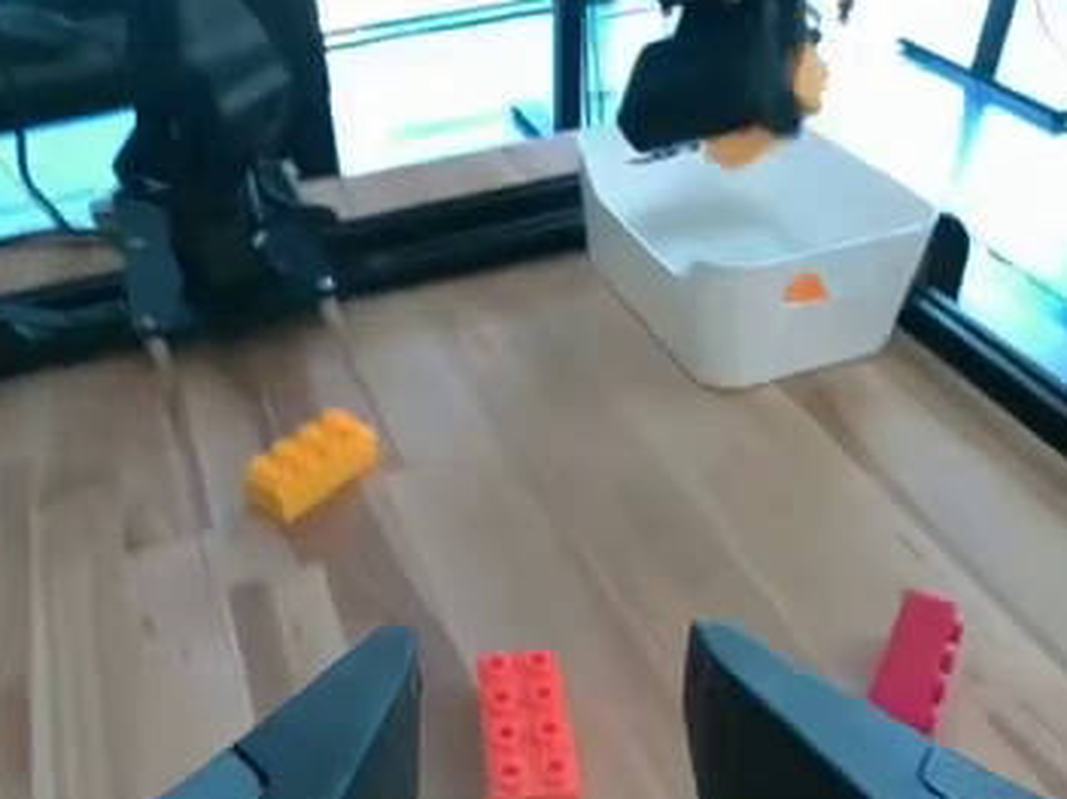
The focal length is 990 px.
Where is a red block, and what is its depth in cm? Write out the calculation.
Location: (530, 733)
Endpoints: (485, 748), (575, 738)
Size in the image = √((575 - 485)² + (748 - 738)²) = 91 px
True size ≈ 3.3 cm
Distance = focal length × true size / size in the image = 990 × 3.3 / 91 = 35.9 cm
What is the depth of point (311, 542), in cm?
47.1
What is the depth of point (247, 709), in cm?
40.0
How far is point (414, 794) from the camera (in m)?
0.096
